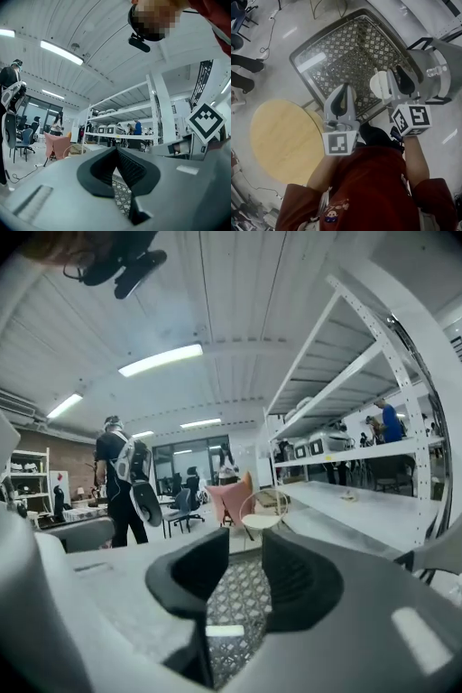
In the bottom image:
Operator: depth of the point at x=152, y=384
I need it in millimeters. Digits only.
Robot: 2303
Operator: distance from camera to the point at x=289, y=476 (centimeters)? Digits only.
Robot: 445.4
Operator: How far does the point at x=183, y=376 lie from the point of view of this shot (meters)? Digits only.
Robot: 2.286
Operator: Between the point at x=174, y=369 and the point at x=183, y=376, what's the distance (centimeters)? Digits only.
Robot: 24.1
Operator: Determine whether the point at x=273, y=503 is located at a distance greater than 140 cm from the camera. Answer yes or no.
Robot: yes
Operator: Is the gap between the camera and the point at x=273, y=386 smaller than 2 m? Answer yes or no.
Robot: no
